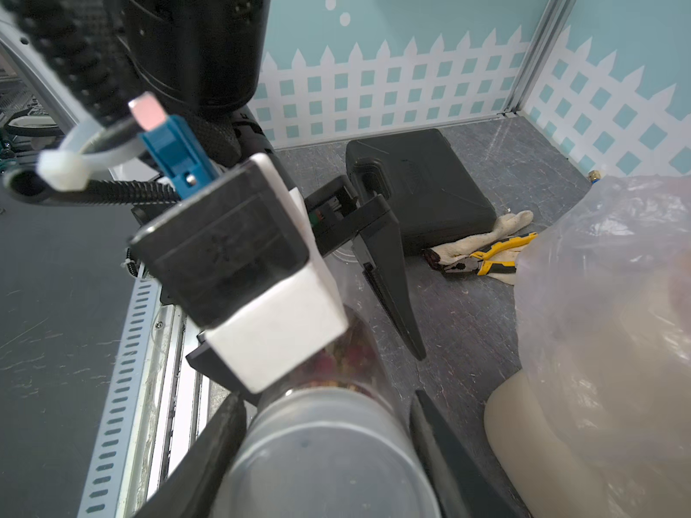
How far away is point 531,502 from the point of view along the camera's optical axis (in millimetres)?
292

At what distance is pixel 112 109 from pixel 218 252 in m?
0.041

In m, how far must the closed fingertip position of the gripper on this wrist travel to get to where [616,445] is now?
0.147

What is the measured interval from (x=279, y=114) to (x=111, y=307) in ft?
1.608

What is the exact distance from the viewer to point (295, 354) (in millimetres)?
78

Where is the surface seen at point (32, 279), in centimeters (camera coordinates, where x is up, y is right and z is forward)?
(-3.1, -50.1, 43.5)

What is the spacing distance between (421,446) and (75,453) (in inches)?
17.22

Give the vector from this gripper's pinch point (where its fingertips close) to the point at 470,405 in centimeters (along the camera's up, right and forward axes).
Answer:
(-11.7, 15.5, 26.9)

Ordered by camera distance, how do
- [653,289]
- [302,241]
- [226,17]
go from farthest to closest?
[653,289]
[226,17]
[302,241]

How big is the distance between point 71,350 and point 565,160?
3.017 feet

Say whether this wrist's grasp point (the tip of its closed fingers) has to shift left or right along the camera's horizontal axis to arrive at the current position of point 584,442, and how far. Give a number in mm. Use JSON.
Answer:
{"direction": "right", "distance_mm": 128}

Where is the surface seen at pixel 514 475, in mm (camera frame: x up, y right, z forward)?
(-200, 167, 303)

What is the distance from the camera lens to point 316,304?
2.95 inches

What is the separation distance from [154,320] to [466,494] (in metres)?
0.460

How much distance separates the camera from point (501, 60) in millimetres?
683

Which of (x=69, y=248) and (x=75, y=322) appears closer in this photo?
(x=75, y=322)

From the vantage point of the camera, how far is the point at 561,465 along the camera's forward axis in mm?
231

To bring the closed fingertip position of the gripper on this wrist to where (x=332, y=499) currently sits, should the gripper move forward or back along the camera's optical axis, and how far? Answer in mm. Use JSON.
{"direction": "back", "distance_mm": 23}

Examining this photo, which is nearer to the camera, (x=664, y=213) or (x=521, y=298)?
(x=664, y=213)

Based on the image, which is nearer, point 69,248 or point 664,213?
point 664,213

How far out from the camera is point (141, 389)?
36.0 cm

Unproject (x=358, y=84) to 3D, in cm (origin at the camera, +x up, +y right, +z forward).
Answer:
(36.9, 2.7, 64.8)

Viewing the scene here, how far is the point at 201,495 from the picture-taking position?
0.209 ft

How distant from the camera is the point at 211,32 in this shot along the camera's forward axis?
4.25 inches

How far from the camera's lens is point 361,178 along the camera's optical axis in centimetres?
52.0

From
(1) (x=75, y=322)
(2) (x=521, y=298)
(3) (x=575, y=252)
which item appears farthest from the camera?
(1) (x=75, y=322)

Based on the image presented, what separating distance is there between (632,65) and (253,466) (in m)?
0.784
